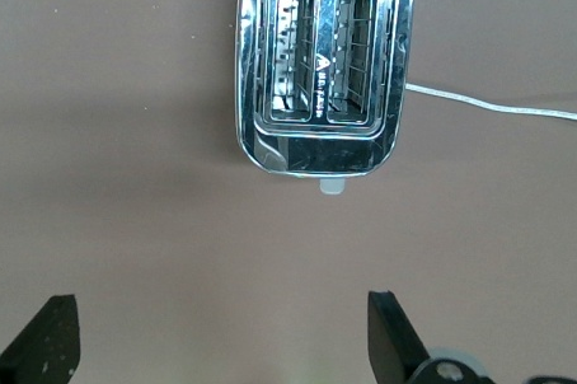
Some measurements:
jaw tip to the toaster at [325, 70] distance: 30.8 cm
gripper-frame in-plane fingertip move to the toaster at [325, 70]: 7.7 cm right; 7.4 cm up
